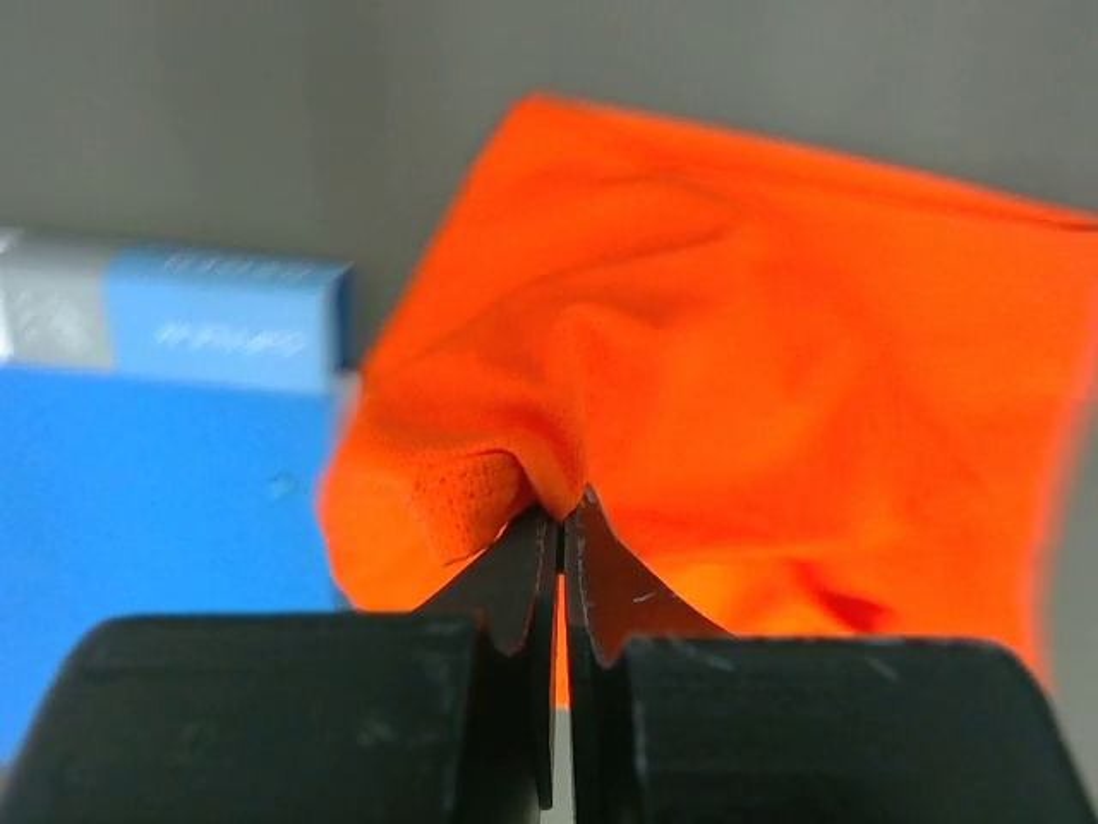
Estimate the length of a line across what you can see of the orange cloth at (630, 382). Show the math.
True size ≈ 24.7 cm
Edges: (381, 340), (1064, 456)
Apparent size = √((1064 - 381)² + (456 - 340)²) = 693 px
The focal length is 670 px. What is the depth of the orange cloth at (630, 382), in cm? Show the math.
Depth = focal length × true size / apparent size = 670 × 24.7 / 693 = 23.9 cm
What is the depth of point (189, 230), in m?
0.25
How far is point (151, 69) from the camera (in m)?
0.24
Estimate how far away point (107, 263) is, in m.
0.24
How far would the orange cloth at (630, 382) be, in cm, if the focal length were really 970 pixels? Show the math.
Depth = focal length × true size / apparent size = 970 × 24.7 / 693 = 34.6 cm
